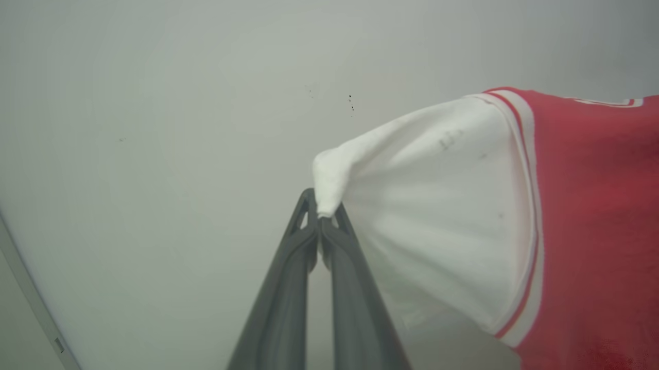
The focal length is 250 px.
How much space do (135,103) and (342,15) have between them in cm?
47.8

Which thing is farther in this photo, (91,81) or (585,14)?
(585,14)

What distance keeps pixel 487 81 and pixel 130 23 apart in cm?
78.9

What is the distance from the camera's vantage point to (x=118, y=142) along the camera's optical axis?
1.662 ft

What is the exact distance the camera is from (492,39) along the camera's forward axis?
1.882 feet

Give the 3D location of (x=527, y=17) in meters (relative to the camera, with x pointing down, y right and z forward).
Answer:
(-0.382, 0.473, 0.569)

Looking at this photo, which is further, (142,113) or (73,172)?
(142,113)

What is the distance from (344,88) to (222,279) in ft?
1.699

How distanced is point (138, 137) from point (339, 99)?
17.31 inches

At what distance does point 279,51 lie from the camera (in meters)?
0.534

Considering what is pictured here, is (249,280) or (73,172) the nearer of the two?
(73,172)

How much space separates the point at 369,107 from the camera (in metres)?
0.566

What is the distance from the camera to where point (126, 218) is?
21.38 inches

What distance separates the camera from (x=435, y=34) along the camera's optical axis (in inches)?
22.08

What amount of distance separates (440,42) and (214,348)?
900 millimetres

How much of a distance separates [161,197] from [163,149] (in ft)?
0.350

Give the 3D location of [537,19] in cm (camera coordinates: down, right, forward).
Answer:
(-37.2, 48.9, 55.9)

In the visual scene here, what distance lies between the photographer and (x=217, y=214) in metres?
0.561

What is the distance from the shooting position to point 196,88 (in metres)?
0.525

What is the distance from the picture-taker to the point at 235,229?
0.568m

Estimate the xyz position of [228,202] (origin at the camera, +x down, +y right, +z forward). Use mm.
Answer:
(55, -222, 560)
